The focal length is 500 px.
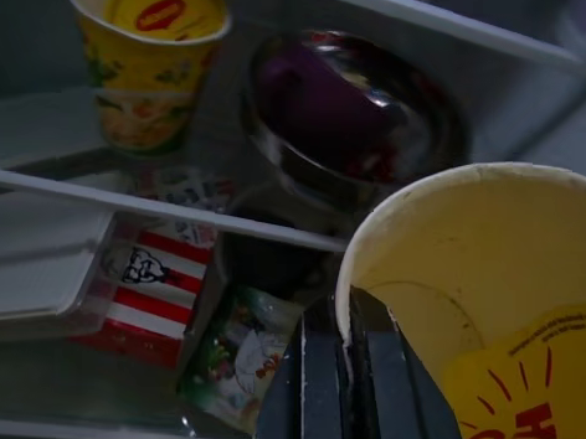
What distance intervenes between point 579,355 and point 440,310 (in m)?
0.04

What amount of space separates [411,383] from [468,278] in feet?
0.25

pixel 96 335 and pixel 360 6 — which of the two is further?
pixel 96 335

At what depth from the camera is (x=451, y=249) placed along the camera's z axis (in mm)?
139

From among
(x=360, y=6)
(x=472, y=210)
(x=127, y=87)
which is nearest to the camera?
(x=472, y=210)

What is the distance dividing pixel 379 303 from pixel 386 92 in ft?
1.11

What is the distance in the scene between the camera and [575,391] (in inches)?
5.09

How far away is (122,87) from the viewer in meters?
0.34

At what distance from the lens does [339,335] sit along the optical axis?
0.09 metres

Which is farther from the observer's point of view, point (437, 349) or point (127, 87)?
point (127, 87)

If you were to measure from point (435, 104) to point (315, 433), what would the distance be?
0.37 meters

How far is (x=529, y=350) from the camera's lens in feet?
0.46

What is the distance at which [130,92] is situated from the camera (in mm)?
344

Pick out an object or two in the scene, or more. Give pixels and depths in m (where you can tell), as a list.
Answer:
- striped carton [152,287]: 0.507 m
- shelved cup [149,51]: 0.315 m
- yellow Maggi noodle cup [518,342]: 0.143 m
- bowl [350,115]

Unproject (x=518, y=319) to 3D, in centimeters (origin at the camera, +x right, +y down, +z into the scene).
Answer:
(6.5, 2.9, 14.3)

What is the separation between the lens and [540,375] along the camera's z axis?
0.14 m

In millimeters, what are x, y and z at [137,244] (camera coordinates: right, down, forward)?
(-161, 26, 516)

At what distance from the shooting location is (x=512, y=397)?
5.55 inches
